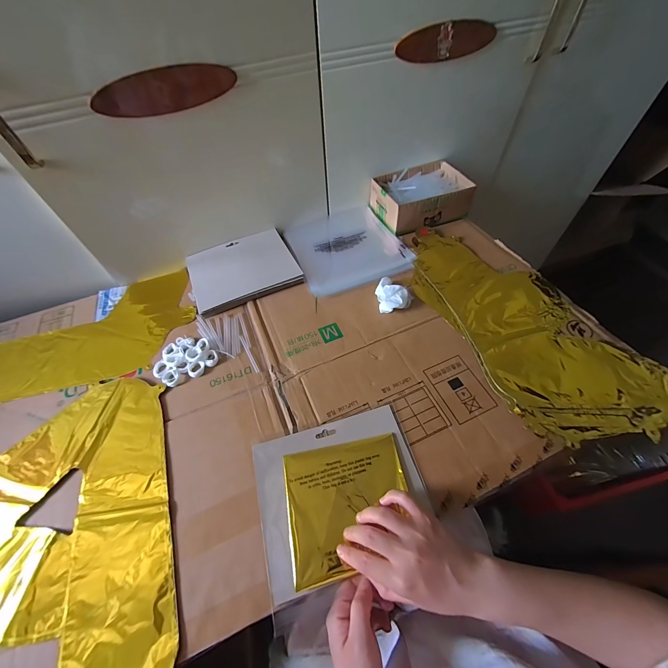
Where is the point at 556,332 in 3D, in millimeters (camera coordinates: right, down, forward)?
(371, -2, 501)

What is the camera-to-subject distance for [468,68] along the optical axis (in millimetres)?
627

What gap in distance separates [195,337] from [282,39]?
1.091 meters

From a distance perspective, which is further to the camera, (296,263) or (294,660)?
(296,263)

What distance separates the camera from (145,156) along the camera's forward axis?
55.1cm

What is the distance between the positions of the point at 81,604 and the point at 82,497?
4.30 inches

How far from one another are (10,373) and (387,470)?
0.618m

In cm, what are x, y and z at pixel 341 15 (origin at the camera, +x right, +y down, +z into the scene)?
(2.0, -81.2, 76.5)

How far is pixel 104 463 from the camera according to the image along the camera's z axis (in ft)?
1.291

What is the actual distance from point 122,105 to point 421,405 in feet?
1.941

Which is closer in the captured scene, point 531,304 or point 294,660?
point 294,660

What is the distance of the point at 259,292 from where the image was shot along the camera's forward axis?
0.553 metres

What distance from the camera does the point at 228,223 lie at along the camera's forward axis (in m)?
0.703

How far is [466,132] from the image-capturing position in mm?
719

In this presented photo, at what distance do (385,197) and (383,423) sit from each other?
0.464 meters

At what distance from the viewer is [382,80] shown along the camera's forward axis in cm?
63.5

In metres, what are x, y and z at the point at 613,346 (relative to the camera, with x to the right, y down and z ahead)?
(0.442, 0.020, 0.474)

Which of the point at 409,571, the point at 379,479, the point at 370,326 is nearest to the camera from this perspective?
the point at 409,571

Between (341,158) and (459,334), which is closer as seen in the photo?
(459,334)

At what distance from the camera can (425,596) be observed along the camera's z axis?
27.0cm

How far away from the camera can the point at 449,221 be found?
0.664 meters

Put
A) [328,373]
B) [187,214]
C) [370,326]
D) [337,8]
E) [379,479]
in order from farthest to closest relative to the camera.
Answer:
[337,8] → [187,214] → [370,326] → [328,373] → [379,479]

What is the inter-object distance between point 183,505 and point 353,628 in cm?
22.8
